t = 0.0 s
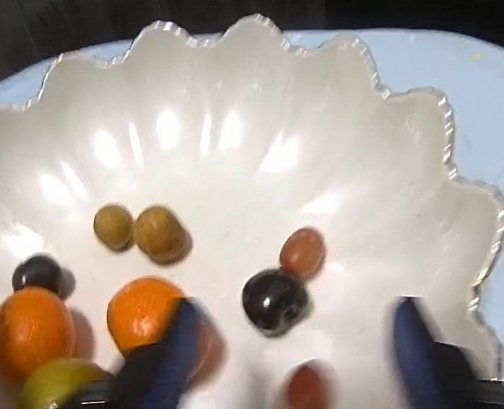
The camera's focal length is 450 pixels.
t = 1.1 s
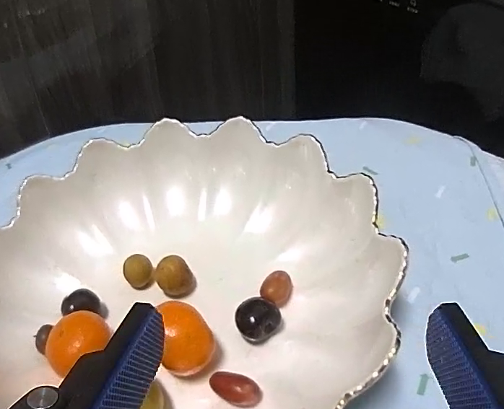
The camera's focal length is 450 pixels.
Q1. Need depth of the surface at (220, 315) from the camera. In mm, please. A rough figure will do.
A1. 294

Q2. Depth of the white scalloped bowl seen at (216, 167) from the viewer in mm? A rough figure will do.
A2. 354

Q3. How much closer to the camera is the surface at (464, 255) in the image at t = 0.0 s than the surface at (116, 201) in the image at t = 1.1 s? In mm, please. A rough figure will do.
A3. 202

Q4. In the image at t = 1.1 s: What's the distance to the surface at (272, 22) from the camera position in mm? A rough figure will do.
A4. 687

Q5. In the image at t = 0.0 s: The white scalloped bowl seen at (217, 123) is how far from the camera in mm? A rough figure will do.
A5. 259

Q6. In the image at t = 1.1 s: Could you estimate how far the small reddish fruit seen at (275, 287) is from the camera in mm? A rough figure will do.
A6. 286

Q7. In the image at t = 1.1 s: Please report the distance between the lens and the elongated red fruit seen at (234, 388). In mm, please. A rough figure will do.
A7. 239

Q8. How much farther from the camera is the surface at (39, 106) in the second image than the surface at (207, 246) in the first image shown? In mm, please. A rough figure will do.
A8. 322

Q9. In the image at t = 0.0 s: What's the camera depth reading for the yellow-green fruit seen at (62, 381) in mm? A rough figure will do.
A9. 142

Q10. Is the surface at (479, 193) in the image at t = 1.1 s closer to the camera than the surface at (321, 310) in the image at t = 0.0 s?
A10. no

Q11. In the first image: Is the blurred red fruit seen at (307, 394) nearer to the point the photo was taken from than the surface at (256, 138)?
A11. yes

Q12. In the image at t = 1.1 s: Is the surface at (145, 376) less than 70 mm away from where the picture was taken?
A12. no

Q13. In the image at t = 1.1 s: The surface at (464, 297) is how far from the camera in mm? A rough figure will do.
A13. 282

